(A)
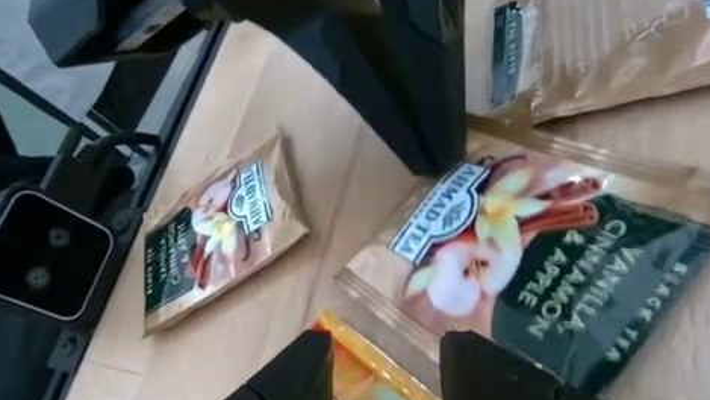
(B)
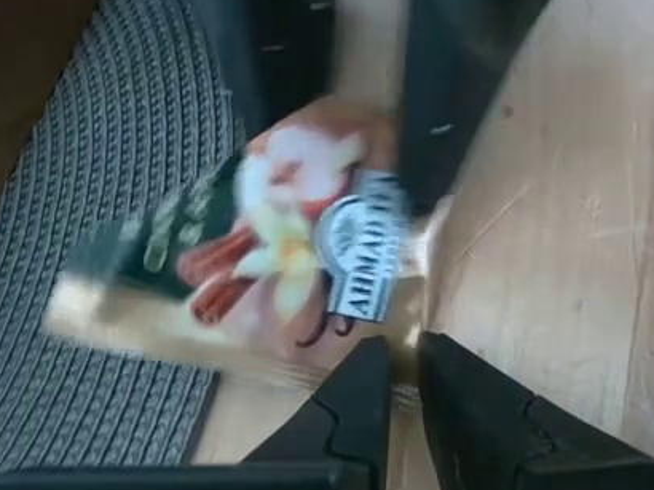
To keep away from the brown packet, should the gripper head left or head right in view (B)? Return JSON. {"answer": "right"}
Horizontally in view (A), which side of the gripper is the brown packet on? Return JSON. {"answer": "right"}
